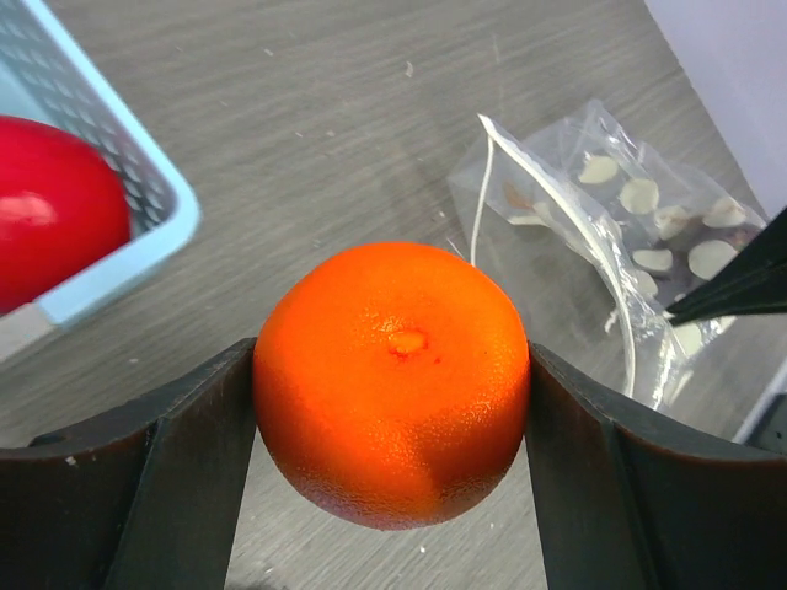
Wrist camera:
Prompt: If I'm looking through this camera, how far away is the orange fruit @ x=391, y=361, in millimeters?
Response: Roughly 111 mm.

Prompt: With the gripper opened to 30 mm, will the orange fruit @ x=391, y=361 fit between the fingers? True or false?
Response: false

